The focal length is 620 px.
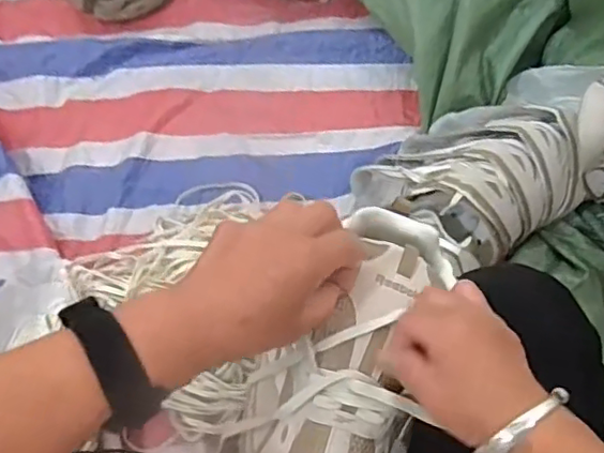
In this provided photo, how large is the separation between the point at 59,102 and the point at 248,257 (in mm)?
823

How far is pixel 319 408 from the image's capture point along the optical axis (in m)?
0.416

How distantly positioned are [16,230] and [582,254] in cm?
80.4

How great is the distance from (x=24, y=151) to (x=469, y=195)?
691mm

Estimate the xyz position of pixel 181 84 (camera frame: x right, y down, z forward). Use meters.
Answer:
(-0.181, -0.224, 1.069)

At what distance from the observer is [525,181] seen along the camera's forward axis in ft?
2.442

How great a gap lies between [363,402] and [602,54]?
633mm

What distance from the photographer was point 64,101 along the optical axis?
1.086 metres

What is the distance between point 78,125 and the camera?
3.471ft

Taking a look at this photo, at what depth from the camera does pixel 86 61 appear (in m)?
1.087

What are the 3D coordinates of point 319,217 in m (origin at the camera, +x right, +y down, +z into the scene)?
(0.015, -0.004, 0.408)

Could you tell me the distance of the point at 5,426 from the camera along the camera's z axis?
0.294m

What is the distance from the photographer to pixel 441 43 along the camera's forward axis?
868 millimetres

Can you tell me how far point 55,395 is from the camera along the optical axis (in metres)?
0.306

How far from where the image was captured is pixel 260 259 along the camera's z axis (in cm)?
36.6

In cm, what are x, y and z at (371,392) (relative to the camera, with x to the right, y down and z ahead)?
(4.8, 11.0, 40.1)

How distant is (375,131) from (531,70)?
246 millimetres
